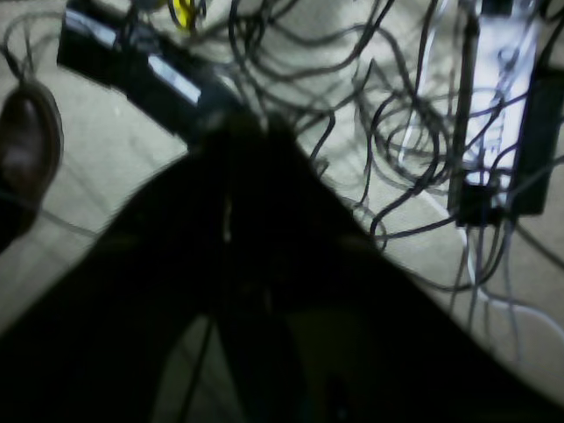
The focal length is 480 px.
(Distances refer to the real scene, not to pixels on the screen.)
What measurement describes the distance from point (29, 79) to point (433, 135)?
2.023 feet

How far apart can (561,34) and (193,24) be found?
496mm

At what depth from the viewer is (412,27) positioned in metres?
0.639

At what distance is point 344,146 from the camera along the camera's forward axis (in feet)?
2.377

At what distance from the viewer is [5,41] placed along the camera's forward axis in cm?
67.4

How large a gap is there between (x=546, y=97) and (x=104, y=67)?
59.9 centimetres

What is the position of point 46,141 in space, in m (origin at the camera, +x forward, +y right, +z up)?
(0.711, -0.367, 0.109)

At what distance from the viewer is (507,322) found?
878 millimetres

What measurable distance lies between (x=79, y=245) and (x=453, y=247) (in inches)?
25.22

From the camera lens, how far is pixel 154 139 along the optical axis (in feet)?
2.410

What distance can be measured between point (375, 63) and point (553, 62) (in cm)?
24.4

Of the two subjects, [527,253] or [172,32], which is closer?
[172,32]

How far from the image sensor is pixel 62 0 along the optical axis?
63.6 cm

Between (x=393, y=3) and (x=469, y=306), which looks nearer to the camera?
(x=393, y=3)

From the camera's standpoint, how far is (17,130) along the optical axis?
687mm

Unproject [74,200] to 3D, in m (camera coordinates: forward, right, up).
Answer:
(0.794, -0.356, 0.018)

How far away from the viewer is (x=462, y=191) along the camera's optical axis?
696 mm

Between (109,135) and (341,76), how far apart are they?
0.371 m

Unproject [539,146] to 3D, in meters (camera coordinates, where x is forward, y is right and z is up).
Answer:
(0.651, 0.340, 0.088)

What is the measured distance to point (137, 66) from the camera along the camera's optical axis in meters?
0.653

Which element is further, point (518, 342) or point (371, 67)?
point (518, 342)
